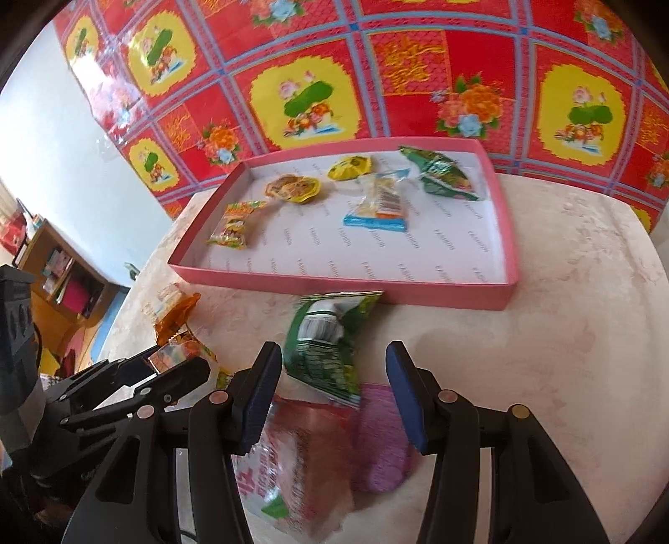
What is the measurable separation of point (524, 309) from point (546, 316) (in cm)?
1.8

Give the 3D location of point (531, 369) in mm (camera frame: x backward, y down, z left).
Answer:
(-113, 52, -116)

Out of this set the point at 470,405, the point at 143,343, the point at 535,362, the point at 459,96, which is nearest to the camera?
the point at 470,405

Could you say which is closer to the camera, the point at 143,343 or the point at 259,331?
the point at 259,331

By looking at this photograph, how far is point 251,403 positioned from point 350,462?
64 mm

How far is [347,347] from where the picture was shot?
0.424 ft

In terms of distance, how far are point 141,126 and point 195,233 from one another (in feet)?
0.76

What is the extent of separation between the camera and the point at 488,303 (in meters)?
0.13

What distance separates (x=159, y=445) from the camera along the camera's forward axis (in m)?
0.05

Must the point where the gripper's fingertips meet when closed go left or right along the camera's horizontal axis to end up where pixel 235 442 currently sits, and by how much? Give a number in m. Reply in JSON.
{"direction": "left", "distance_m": 0.030}

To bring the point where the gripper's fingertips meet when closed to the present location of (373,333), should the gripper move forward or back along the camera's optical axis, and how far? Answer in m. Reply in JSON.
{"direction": "forward", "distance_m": 0.026}

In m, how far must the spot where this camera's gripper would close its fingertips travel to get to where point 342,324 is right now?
0.01

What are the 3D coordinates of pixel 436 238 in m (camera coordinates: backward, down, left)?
(-0.182, -0.032, -0.077)

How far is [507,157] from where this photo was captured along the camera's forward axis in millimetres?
200

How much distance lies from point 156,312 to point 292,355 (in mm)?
124

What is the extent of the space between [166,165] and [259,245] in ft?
0.87

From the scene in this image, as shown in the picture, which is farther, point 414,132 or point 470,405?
point 414,132

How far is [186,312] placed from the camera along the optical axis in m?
0.17

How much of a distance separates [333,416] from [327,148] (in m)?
0.26

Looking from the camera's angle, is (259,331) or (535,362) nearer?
(535,362)

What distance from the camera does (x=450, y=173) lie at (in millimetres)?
180

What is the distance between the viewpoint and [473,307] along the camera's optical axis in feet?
0.46

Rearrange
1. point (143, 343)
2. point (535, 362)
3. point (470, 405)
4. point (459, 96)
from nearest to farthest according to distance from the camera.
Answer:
point (470, 405), point (535, 362), point (459, 96), point (143, 343)

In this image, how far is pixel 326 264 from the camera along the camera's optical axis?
19.5 cm

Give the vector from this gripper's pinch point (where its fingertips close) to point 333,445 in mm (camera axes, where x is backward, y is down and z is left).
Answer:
(36, 34, 2)

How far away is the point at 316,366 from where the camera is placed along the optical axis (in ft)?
0.39

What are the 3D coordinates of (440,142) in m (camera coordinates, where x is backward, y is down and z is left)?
(-0.213, -0.136, -0.104)
